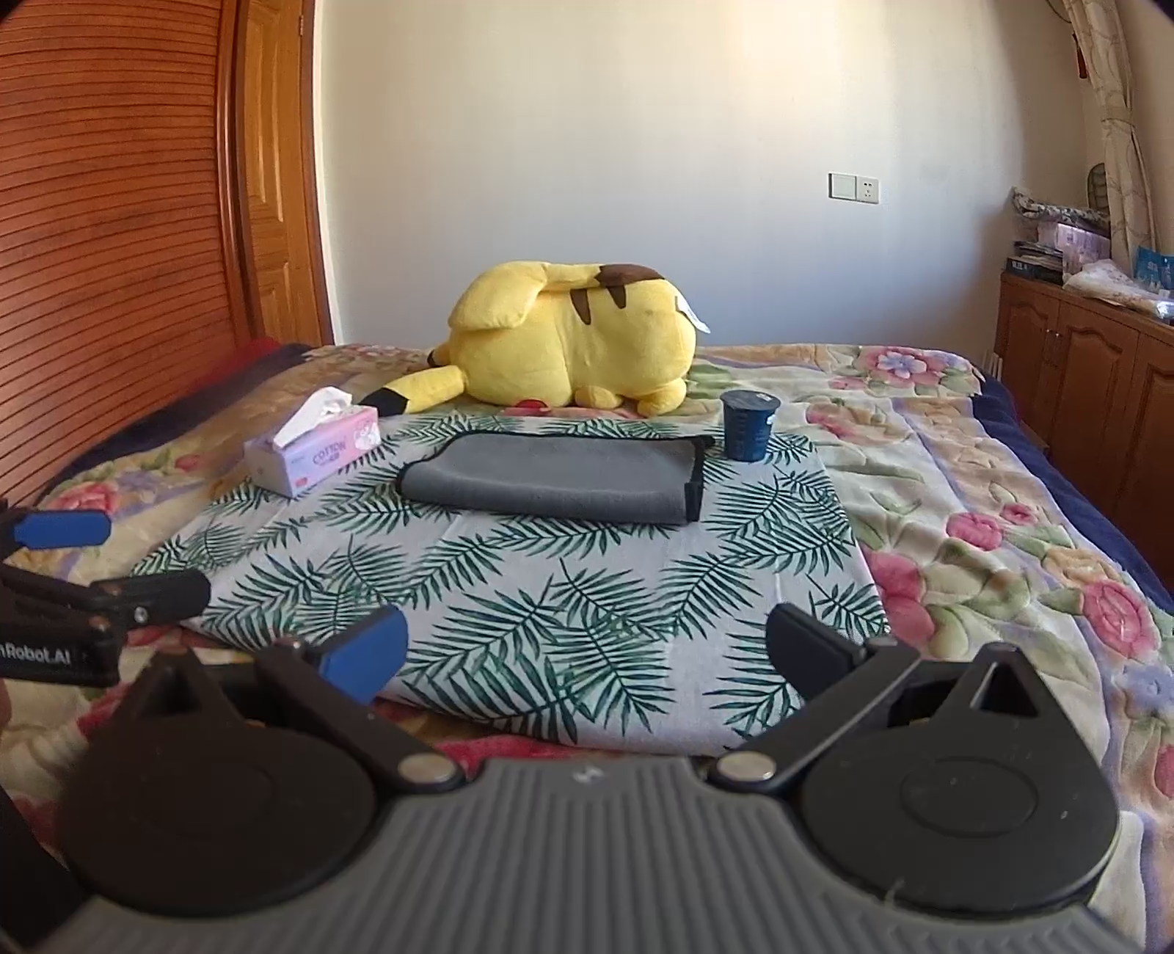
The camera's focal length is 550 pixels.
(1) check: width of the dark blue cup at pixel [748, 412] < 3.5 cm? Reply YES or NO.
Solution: NO
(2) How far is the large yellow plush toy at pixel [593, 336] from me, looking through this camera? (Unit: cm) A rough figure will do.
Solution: 77 cm
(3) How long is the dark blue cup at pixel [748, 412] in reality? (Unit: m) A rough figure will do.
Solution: 0.08 m
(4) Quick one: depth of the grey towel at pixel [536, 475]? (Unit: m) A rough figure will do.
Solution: 0.54 m
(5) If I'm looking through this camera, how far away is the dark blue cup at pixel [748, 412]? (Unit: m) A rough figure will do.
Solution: 0.56 m
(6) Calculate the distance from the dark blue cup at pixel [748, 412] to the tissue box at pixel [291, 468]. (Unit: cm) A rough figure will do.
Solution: 49 cm
